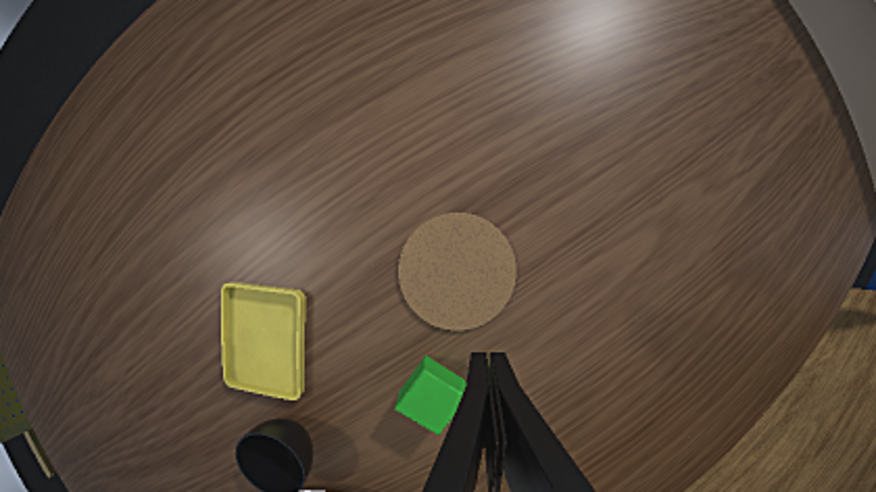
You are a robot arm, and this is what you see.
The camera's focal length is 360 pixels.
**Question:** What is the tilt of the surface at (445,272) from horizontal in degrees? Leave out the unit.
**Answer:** 0

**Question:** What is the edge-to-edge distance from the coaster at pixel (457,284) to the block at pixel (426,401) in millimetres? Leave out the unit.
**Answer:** 26

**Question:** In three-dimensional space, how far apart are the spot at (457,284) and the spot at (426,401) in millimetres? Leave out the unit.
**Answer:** 92

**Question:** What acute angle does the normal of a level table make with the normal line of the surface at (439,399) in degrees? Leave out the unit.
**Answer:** 0

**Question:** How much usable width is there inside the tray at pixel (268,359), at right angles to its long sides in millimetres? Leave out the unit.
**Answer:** 72

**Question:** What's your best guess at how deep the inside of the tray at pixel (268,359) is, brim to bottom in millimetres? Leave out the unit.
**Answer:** 10

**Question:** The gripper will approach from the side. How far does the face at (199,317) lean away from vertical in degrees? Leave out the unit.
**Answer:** 90

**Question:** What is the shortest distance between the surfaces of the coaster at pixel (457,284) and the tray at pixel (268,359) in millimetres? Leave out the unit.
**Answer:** 80

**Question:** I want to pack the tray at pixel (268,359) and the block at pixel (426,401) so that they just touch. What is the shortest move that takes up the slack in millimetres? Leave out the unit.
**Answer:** 83

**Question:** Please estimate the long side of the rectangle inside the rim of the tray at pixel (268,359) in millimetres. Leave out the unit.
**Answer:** 88

